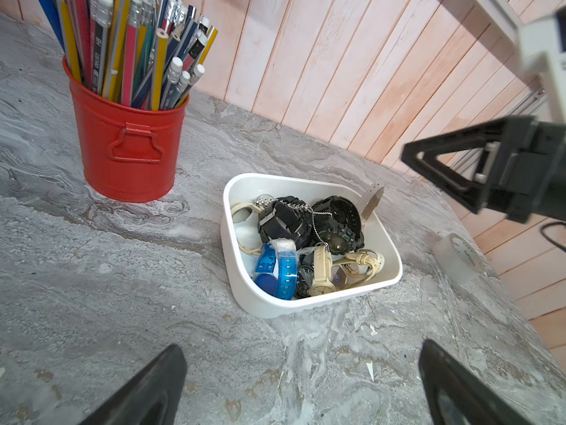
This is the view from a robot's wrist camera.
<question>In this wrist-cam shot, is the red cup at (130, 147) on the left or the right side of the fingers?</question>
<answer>In this image, the red cup at (130, 147) sits on the gripper's left.</answer>
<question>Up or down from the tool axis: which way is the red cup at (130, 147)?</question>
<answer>For pointing at the red cup at (130, 147), the required vertical shift in the gripper's own frame is up.</answer>
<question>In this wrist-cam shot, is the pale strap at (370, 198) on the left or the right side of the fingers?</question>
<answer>In this image, the pale strap at (370, 198) sits on the gripper's right.</answer>
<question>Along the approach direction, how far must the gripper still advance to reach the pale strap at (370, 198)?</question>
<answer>In the gripper's forward direction, the gap from the tips to the pale strap at (370, 198) measures 254 millimetres.</answer>
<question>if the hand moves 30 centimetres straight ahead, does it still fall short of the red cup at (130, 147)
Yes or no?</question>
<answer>No.</answer>
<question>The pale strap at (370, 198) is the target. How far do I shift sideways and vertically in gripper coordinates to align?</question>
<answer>To line the gripper up with the pale strap at (370, 198) in its own frame, it should move 99 millimetres right and 44 millimetres down.</answer>
